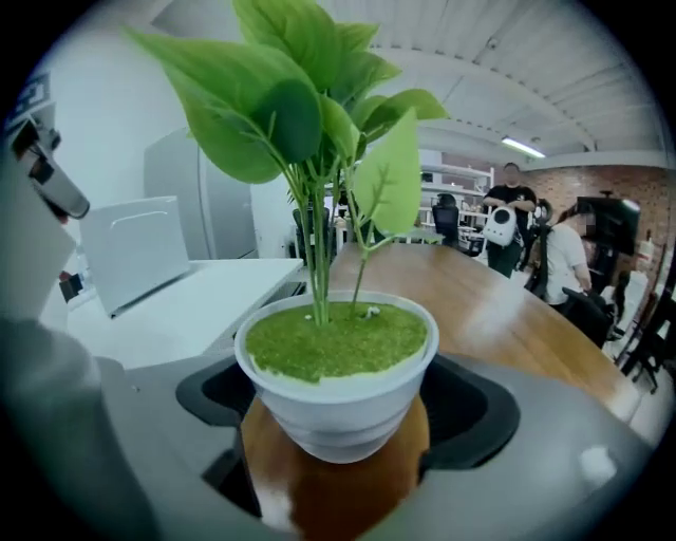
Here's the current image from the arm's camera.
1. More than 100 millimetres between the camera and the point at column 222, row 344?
Yes
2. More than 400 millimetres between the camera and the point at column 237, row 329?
No
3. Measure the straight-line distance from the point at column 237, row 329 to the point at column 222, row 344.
Approx. 37 millimetres
